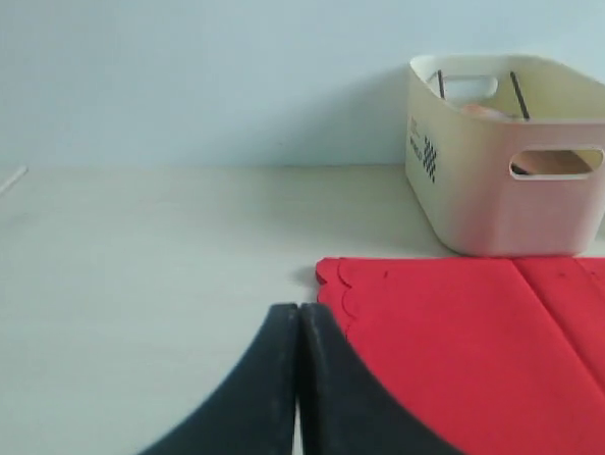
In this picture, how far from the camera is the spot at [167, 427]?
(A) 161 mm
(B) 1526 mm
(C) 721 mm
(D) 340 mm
(D) 340 mm
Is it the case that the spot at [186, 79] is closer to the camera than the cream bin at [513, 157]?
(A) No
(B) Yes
(A) No
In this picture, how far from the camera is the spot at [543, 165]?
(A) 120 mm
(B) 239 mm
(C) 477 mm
(C) 477 mm
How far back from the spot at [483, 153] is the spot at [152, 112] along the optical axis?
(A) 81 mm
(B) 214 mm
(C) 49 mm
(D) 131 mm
(B) 214 mm
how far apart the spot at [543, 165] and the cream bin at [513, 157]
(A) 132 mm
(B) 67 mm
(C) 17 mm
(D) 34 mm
(B) 67 mm
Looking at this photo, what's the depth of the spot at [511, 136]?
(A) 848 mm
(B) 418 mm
(B) 418 mm
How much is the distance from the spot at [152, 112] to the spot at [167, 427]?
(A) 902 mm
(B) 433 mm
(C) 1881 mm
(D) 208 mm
(B) 433 mm
